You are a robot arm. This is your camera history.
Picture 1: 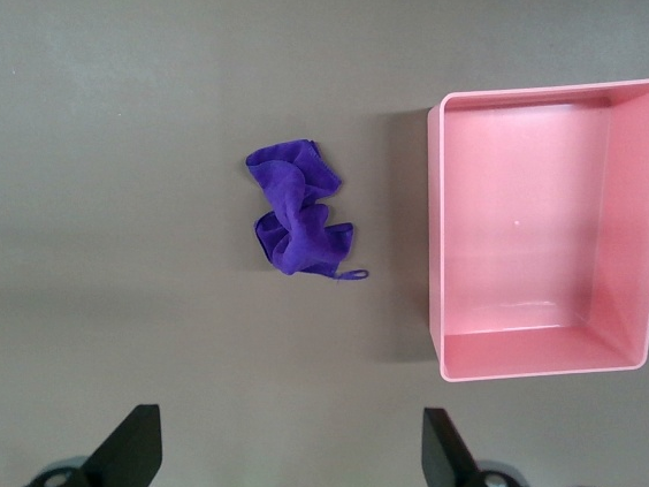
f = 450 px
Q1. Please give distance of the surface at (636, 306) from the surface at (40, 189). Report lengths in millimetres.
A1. ~739 mm

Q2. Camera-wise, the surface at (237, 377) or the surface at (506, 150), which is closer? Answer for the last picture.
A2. the surface at (506, 150)

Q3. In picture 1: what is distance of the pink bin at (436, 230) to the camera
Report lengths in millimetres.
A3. ~502 mm

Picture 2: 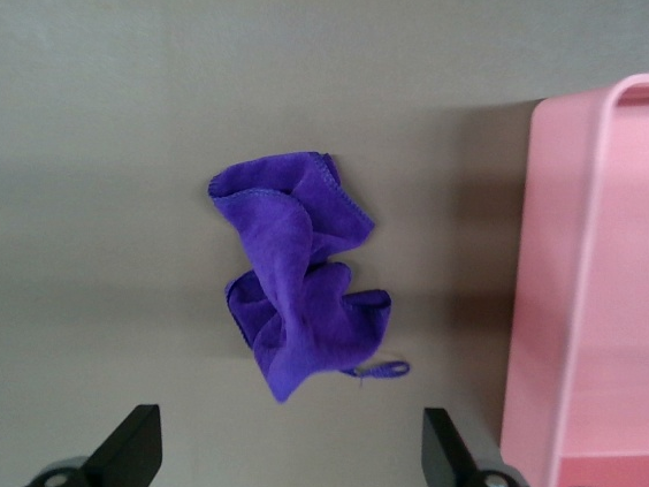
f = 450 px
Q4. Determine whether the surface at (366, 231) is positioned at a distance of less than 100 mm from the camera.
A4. no

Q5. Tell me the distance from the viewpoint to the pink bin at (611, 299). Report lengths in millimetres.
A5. ~337 mm

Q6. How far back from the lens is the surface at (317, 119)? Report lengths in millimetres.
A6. ~304 mm

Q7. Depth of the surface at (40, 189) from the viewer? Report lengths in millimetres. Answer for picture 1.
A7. ~560 mm

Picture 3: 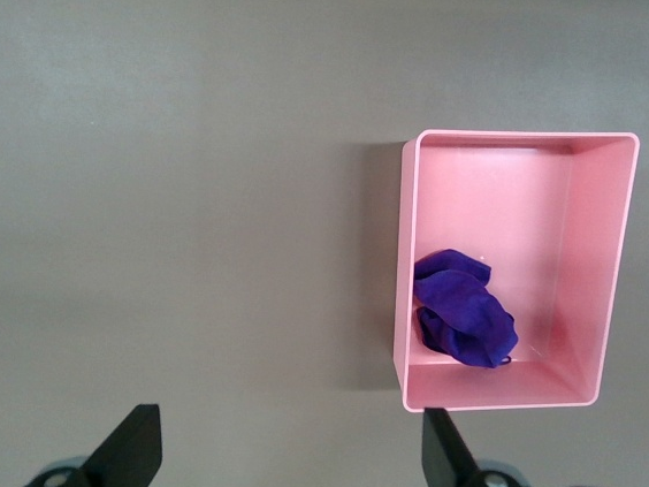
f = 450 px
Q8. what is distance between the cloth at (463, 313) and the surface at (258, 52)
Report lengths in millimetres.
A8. ~396 mm

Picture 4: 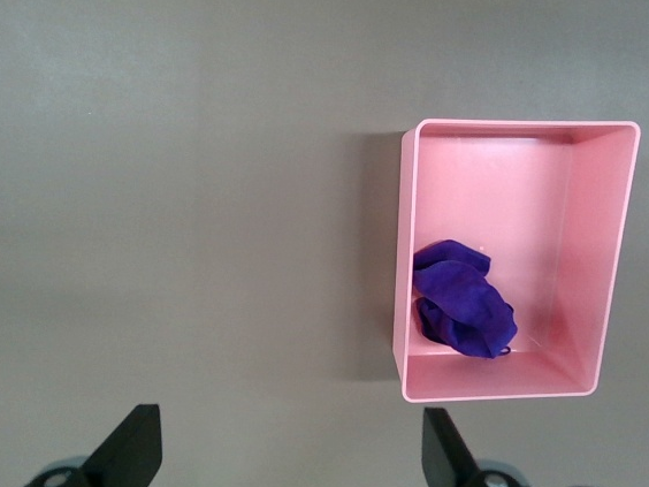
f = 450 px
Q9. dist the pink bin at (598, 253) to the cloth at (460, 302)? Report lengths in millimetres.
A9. ~168 mm

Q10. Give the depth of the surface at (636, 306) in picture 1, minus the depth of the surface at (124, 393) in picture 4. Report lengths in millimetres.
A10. -87 mm

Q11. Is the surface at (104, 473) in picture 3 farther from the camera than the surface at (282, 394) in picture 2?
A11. no

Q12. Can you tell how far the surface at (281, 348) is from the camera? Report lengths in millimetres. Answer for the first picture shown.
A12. ~614 mm

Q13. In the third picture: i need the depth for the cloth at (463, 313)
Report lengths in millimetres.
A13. ~547 mm

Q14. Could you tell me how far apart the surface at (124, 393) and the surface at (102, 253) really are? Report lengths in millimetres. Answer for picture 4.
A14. ~196 mm

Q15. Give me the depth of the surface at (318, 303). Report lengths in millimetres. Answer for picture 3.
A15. ~585 mm

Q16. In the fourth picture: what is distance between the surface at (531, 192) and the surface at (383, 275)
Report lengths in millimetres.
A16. ~217 mm

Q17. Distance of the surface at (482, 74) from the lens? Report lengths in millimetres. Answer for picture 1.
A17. ~524 mm

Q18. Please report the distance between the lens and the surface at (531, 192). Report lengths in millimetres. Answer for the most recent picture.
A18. ~572 mm

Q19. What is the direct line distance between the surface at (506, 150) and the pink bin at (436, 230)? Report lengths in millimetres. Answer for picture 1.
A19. ~145 mm

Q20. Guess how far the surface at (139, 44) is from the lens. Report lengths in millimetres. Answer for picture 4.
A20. ~508 mm

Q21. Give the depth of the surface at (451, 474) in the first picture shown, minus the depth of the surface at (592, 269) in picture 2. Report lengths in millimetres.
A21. -219 mm

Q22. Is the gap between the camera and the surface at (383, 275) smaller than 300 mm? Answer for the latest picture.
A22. no

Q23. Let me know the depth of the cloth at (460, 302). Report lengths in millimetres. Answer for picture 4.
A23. ~548 mm

